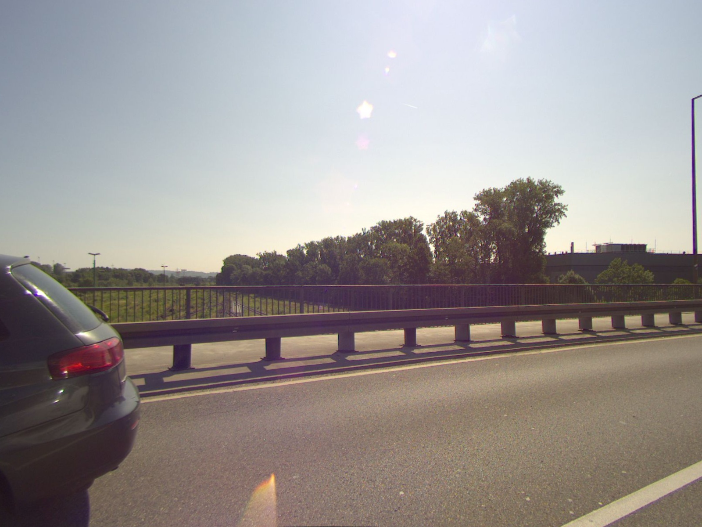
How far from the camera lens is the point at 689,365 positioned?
277 inches

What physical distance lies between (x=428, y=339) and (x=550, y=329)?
349 centimetres

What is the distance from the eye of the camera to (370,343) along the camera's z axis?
7.56 m

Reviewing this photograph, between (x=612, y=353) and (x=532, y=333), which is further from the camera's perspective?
(x=532, y=333)

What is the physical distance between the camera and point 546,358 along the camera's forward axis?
7.18 m

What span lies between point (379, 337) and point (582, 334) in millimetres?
4573

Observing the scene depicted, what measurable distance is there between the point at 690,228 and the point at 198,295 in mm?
21975

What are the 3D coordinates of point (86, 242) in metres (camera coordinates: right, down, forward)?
(-1.66, -0.13, 2.64)

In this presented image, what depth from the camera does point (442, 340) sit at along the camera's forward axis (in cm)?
813

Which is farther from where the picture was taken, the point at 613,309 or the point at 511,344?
the point at 613,309

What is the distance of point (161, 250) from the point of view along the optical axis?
2.62m

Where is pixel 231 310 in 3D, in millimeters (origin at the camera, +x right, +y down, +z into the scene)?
(-775, 289, 2739)

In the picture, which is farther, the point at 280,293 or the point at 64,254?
the point at 280,293

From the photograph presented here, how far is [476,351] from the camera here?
7.50m

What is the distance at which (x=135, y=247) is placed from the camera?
2653 millimetres

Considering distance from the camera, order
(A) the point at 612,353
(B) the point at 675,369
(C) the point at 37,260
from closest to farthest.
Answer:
(C) the point at 37,260 → (B) the point at 675,369 → (A) the point at 612,353

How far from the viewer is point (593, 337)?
370 inches

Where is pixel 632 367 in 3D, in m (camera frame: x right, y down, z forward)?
(4.22, 1.50, 6.68)

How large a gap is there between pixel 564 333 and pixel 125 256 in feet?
30.5

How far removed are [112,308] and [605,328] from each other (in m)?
10.9

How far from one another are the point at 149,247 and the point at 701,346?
1016cm

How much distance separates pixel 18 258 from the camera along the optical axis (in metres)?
2.14

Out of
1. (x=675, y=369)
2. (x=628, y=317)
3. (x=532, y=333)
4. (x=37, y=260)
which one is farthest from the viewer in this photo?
(x=628, y=317)
